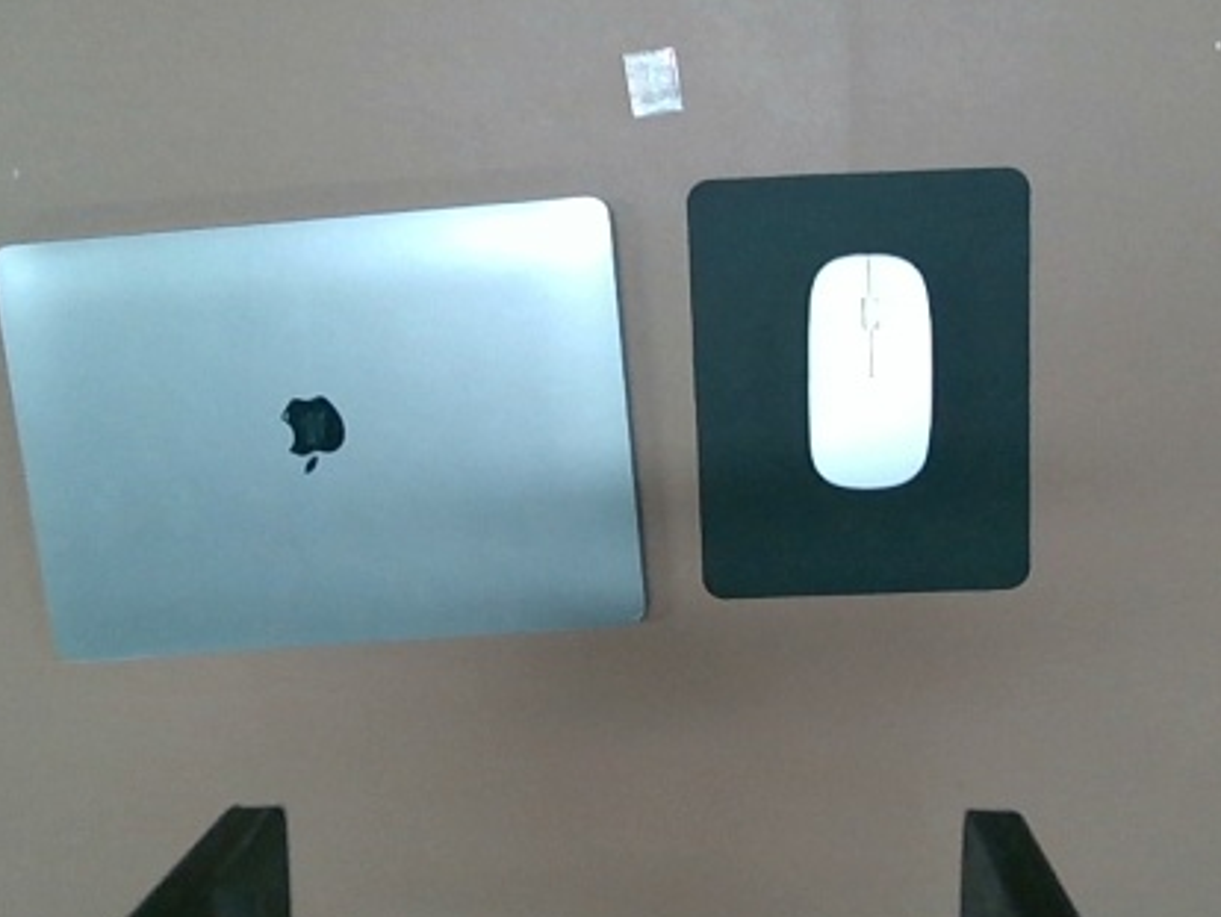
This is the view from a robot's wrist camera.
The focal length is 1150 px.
- If this photo were mirrored horizontally, which would appear on the right, the laptop or the mouse?
- the laptop
- Which word should not go in the gap of 'in real life, the laptop is ___ than the mouse', smaller or bigger?
- smaller
- If the arm swaps the places of the mouse and the laptop, which way does the laptop travel in the image, right or left?
- right
- Suppose the robot's fingers can barely span the laptop. Would they span the mouse?
- yes
